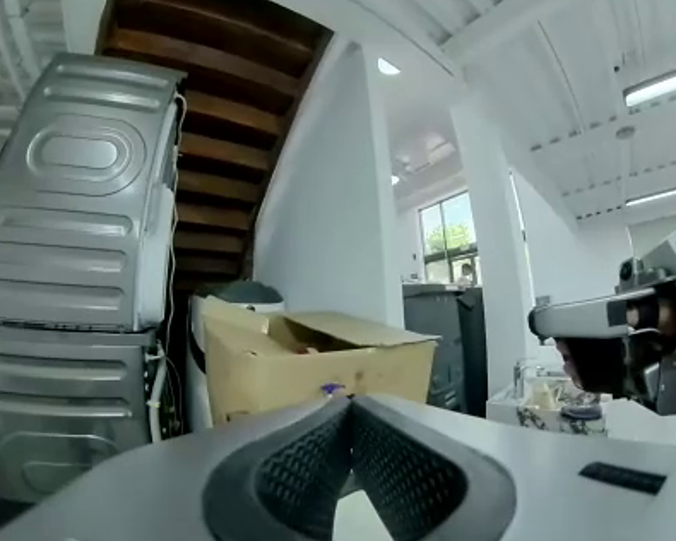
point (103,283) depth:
50.8 centimetres.
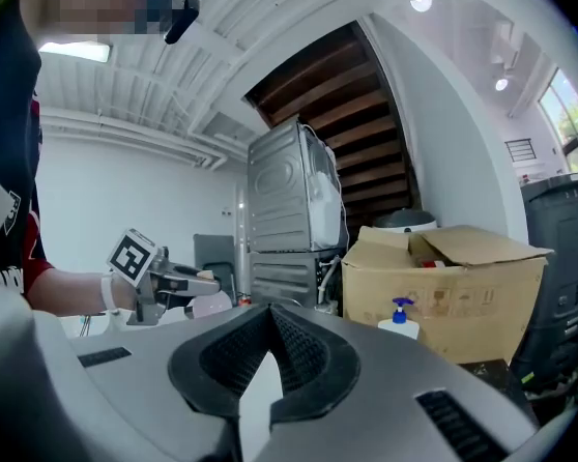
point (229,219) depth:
238.0 centimetres.
